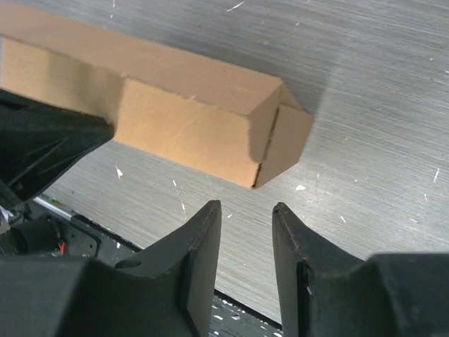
[request] Find: distance between gripper tips and the plain brown corrugated cardboard box seen at column 232, row 129.
[reply] 7.9 cm
